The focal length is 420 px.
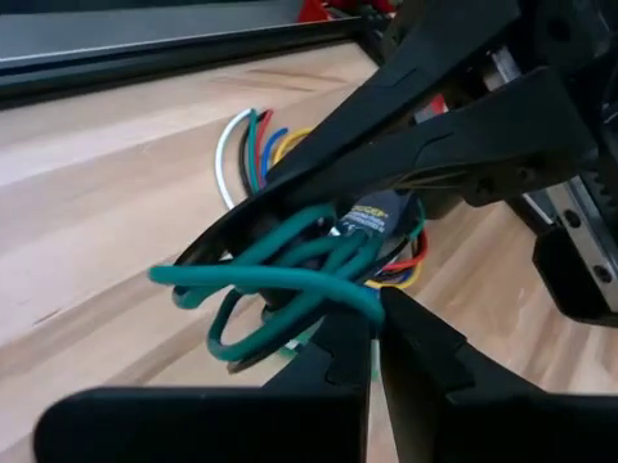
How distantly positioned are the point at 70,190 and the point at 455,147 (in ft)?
0.80

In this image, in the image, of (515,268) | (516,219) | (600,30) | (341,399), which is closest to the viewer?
(341,399)

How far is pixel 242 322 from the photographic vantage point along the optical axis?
269 mm

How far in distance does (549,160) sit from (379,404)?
21.6 cm

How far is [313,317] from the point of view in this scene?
11.3 centimetres

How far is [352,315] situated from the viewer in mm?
85

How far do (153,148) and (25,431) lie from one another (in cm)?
19.2

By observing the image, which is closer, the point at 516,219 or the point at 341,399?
the point at 341,399

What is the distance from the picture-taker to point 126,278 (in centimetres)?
25.2

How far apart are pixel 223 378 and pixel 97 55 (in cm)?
24.9

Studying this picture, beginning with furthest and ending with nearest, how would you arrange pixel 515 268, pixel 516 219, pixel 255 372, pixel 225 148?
pixel 516 219 → pixel 515 268 → pixel 225 148 → pixel 255 372

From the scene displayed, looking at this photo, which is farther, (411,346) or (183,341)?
(183,341)

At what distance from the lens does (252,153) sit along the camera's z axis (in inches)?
13.33

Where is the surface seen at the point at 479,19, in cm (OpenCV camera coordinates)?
(4.4, -5.5, 10.6)

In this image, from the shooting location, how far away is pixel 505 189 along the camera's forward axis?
0.13m

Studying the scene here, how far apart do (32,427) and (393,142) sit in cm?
20.8

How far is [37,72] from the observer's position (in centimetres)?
28.2

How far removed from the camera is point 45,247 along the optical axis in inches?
9.51

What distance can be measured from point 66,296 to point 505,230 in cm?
41.8

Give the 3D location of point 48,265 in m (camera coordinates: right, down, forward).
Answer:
(-0.145, 0.019, 0.237)

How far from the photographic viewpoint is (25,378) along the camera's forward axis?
0.672 ft

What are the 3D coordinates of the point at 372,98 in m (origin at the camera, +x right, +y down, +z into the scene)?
(0.017, -0.036, 0.113)

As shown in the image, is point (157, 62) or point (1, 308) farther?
point (157, 62)
